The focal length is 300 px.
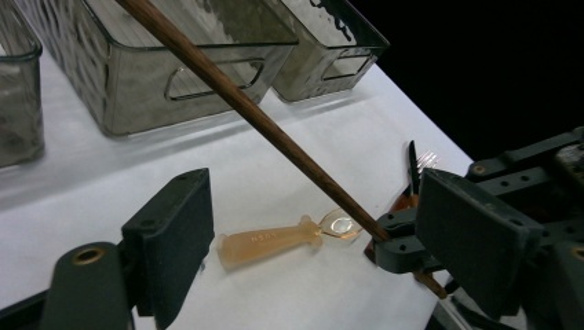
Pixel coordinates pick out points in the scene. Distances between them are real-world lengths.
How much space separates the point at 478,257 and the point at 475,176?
0.103 meters

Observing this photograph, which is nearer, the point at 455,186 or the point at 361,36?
the point at 455,186

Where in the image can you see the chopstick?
[241, 106]

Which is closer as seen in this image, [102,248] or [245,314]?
[102,248]

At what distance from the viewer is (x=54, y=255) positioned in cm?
15.1

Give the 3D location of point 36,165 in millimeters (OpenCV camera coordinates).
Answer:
(-147, 0, 171)

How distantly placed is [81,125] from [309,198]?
0.178m

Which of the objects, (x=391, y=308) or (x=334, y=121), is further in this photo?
(x=334, y=121)

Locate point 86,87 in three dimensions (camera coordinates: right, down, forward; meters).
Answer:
(-0.134, -0.051, 0.194)

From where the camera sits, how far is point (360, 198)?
0.976 ft

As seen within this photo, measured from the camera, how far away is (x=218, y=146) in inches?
9.68

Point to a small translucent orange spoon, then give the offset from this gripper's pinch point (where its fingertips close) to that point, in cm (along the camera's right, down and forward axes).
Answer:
(276, 241), offset (-2.1, 4.6, 9.6)

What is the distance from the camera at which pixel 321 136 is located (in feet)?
1.070

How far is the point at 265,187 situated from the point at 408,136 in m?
0.272

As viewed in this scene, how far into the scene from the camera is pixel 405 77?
0.925m

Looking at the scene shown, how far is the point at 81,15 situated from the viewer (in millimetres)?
163

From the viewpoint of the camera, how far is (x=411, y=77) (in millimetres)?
922

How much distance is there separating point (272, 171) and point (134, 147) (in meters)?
0.108

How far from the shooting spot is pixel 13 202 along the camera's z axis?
0.509 ft
